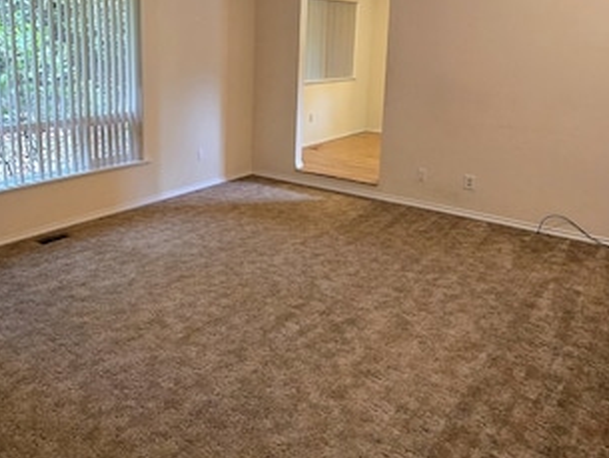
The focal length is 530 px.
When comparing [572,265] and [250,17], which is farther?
[250,17]

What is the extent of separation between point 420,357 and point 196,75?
312 cm

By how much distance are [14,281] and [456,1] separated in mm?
3721

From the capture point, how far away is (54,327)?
2482 mm

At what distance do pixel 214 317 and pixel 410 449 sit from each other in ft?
3.54

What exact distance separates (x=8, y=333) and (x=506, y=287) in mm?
2688

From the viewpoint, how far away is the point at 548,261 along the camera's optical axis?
385 cm

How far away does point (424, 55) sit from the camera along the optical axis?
4.44 metres

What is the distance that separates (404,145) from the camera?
474cm

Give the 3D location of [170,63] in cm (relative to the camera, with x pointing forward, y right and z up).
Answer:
(428, -115, 143)

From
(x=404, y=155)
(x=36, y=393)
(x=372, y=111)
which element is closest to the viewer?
(x=36, y=393)

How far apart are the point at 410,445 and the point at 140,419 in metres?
0.94

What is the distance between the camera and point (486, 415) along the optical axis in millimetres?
2303

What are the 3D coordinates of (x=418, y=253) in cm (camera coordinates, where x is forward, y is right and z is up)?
(380, 68, -12)

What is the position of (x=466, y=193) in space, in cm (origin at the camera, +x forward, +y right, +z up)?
(461, 120, 33)

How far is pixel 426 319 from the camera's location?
2.96 meters

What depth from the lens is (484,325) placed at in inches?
117

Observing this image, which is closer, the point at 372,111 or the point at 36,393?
the point at 36,393

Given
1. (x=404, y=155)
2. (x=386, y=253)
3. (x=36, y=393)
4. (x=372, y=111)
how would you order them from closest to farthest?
1. (x=36, y=393)
2. (x=386, y=253)
3. (x=404, y=155)
4. (x=372, y=111)

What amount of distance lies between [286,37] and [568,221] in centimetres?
272

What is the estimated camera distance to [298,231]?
13.3 ft

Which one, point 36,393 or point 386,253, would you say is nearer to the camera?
point 36,393

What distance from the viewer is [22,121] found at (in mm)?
3208
